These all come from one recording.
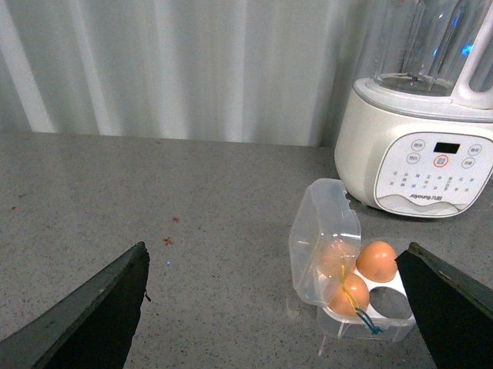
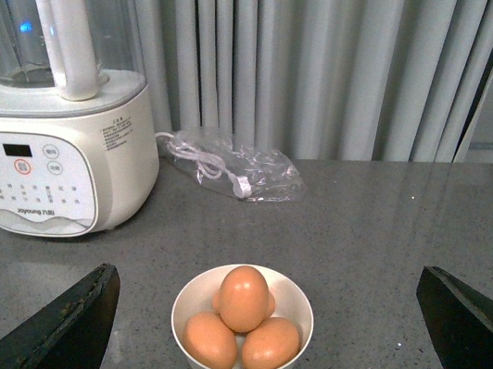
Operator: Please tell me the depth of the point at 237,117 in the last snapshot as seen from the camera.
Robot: It's 653 millimeters away.
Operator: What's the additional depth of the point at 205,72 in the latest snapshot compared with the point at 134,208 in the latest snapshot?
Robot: I'd say 138 millimeters.
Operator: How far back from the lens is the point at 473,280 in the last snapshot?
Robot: Roughly 416 millimeters.
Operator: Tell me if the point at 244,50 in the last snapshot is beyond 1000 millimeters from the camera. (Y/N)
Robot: N.
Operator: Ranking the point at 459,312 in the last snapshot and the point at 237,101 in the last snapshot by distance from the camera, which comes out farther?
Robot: My answer is the point at 237,101 in the last snapshot.
